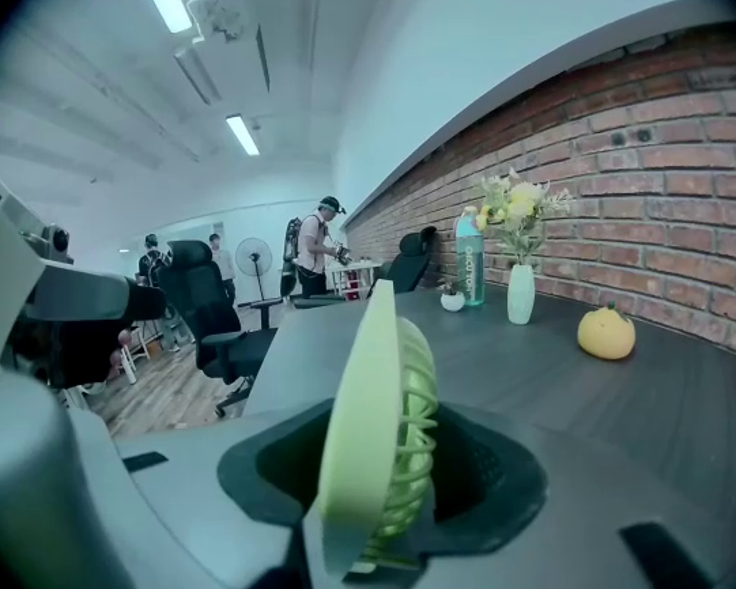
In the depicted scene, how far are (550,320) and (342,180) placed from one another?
343.7 cm

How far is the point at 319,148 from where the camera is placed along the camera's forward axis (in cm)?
380.4

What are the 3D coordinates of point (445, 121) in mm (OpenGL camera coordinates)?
(308, 727, -680)

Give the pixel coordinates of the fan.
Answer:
(373, 423)

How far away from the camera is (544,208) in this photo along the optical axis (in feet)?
1.05

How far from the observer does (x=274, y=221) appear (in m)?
4.15

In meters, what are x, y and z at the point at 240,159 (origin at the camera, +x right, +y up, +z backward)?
(-2.807, 2.929, -3.690)

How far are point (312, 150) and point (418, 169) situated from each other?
3.77m

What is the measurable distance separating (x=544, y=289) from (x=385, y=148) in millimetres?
1373

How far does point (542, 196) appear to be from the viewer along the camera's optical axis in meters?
0.32

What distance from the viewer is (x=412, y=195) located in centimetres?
134.8

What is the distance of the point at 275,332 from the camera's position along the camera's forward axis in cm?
133.0

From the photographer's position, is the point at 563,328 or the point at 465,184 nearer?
the point at 563,328

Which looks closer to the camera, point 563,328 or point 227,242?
point 563,328

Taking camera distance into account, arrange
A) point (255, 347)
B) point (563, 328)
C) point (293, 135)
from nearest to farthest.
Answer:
point (563, 328) < point (255, 347) < point (293, 135)

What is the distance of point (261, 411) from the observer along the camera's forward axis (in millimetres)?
237

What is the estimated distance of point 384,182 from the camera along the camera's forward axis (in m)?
1.51

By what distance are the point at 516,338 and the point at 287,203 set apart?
4.77 m
